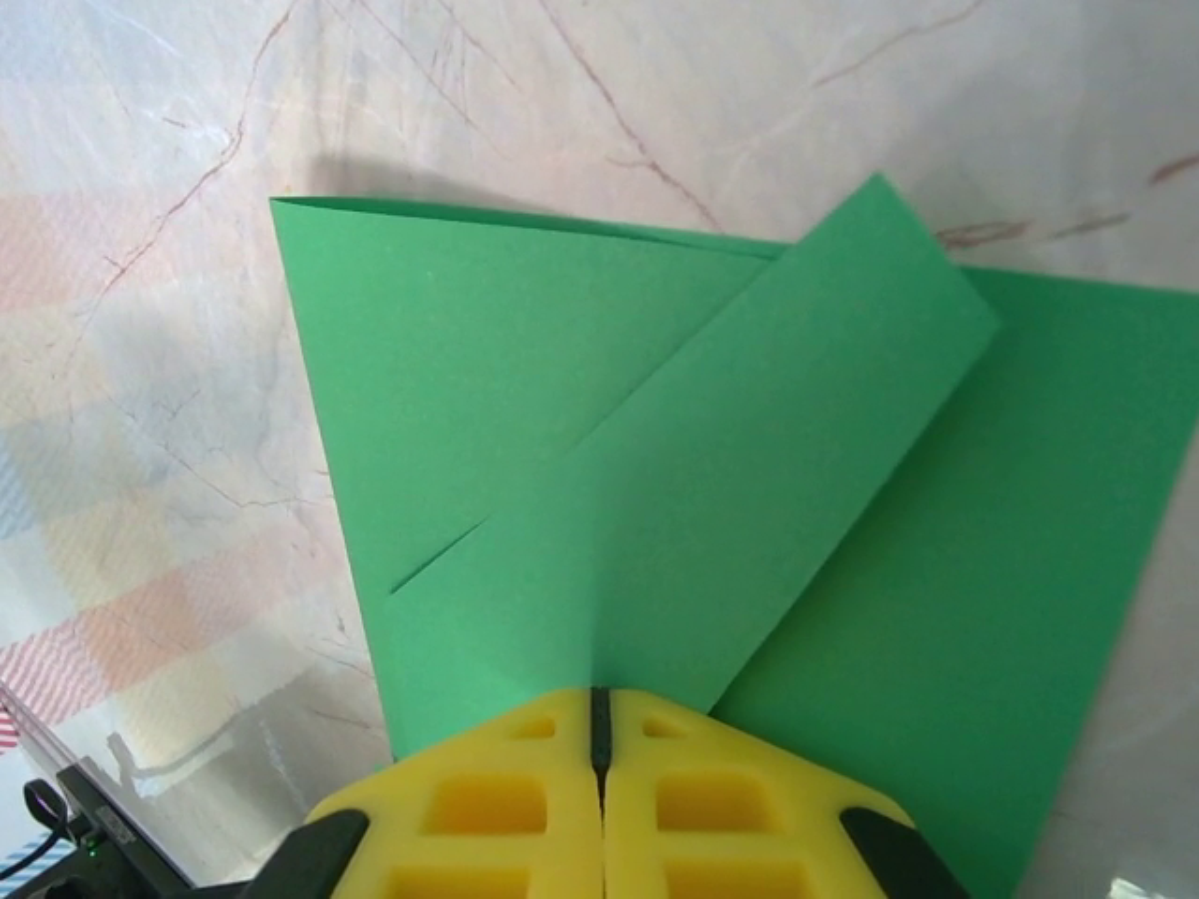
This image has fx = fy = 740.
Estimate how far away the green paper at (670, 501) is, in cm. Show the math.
Real size ≈ 2.6 cm
Opposite edges: (602, 423), (776, 621)
Apparent size = √((776 − 602)² + (621 − 423)²) = 264 px
Depth = focal length × real size / apparent size = 740 × 2.6 / 264 = 7.3 cm
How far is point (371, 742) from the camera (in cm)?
14.8
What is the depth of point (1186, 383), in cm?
4.5
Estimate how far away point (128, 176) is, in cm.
12.7
